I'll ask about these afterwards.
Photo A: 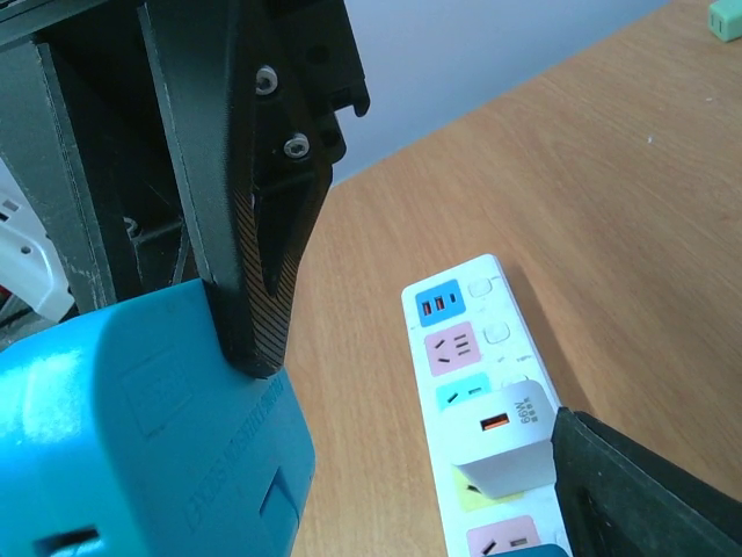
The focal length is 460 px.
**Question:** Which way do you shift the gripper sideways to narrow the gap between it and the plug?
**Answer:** left

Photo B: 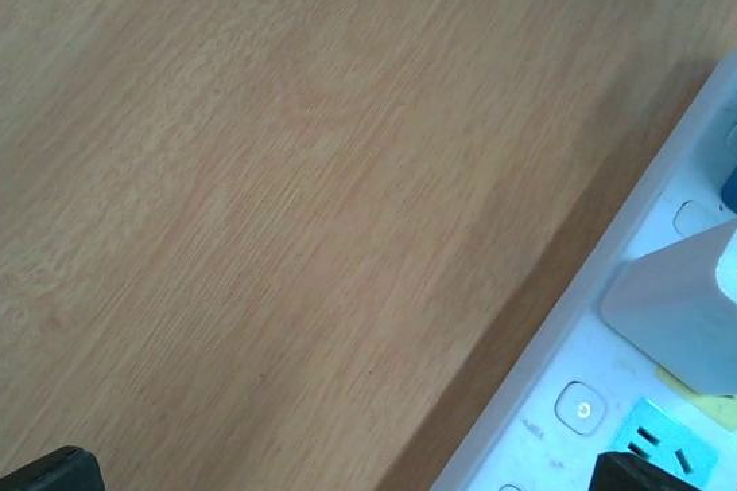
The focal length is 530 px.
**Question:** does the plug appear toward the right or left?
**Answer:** right

